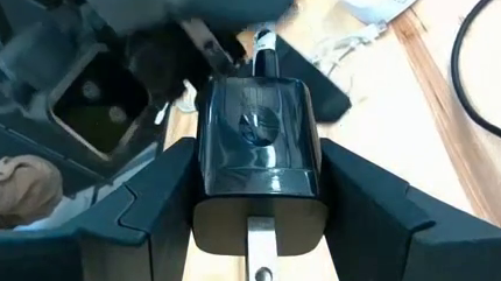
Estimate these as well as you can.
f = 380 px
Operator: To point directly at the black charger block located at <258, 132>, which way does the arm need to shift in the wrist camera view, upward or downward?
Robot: Should be up.
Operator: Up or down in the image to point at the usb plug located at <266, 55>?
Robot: Go up to aim at the usb plug located at <266, 55>.
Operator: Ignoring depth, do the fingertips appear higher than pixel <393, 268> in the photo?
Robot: Yes.
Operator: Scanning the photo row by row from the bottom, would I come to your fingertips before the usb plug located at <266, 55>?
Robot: Yes.
